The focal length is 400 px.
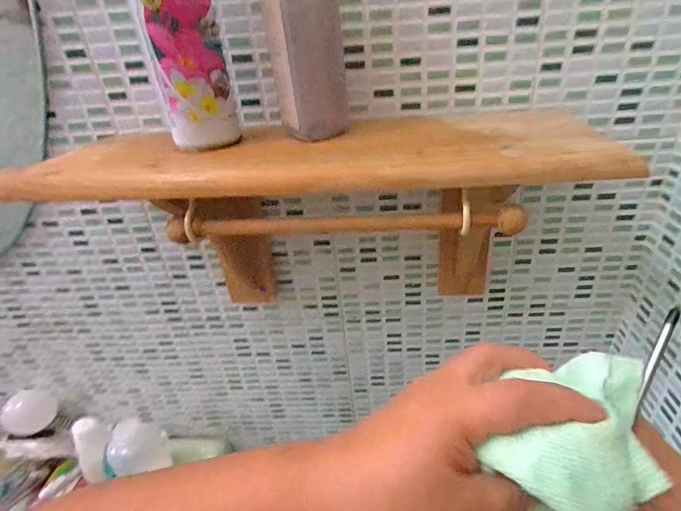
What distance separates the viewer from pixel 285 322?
19.97 inches

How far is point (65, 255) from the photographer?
48.4 centimetres

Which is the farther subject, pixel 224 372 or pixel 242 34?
pixel 224 372

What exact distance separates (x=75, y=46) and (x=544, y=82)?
16.80 inches

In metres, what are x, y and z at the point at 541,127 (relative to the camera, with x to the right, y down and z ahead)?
(0.159, -0.101, 0.300)

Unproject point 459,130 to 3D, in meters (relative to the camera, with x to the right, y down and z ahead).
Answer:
(0.093, -0.097, 0.300)

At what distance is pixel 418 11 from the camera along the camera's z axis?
0.33 meters

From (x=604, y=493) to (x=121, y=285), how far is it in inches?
20.16

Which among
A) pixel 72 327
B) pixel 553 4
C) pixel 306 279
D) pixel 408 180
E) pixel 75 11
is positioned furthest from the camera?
pixel 72 327

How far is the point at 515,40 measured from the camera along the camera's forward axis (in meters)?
0.33

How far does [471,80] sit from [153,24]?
10.08 inches

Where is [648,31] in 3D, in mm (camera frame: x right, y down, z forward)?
(265, -192, 319)

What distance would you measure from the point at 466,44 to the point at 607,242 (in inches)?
10.21

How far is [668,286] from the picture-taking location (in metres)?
0.37

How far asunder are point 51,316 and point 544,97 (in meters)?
0.63

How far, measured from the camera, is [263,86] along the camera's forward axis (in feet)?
1.23

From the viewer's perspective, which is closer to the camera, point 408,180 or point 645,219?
point 408,180

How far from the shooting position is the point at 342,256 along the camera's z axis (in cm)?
45.2

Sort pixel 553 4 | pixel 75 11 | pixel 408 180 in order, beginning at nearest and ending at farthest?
pixel 408 180 < pixel 553 4 < pixel 75 11

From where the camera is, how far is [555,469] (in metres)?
0.14

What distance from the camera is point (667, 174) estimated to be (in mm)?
366

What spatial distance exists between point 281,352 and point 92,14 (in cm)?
40.4
